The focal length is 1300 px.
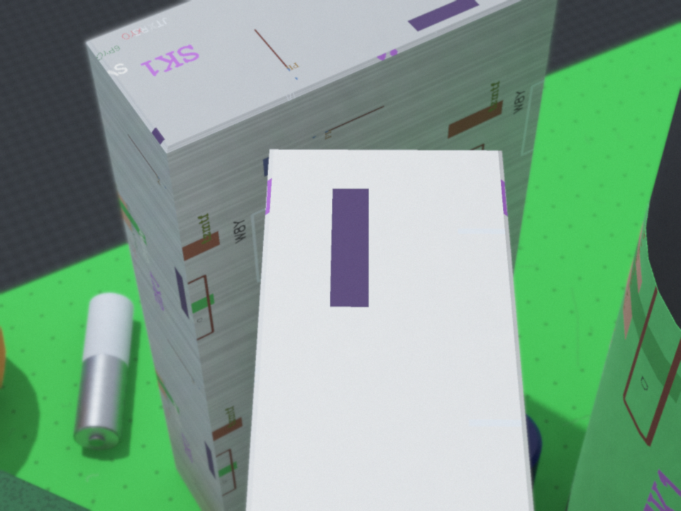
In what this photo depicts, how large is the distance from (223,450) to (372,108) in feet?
0.350

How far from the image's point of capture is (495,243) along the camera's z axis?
0.212 m

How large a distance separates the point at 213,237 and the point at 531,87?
0.080 m

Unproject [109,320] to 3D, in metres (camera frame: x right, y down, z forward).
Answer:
(-0.073, 0.021, 0.410)

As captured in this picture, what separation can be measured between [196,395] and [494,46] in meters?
0.111

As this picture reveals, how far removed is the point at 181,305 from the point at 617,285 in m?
0.197

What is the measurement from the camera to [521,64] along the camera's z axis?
281 millimetres

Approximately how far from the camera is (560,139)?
477 millimetres

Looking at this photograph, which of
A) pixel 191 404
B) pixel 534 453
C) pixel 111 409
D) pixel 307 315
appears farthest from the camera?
pixel 111 409

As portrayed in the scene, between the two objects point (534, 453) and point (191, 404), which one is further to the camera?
point (534, 453)

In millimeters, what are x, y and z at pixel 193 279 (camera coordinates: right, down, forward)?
(-31, 5, 270)

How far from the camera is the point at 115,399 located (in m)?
0.394

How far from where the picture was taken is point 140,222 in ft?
0.936

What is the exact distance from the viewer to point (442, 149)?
0.942ft

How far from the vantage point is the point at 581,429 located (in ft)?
1.312

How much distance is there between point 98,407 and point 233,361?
10.3cm

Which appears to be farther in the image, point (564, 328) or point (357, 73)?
point (564, 328)

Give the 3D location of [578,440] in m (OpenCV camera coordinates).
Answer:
(0.073, 0.057, 0.398)

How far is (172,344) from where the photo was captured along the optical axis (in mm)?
313

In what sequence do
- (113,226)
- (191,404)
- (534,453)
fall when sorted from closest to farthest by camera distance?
(191,404) → (534,453) → (113,226)

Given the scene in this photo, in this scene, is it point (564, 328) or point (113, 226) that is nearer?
point (564, 328)

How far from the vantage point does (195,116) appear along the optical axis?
24.4 cm

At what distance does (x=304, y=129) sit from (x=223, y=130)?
0.065ft
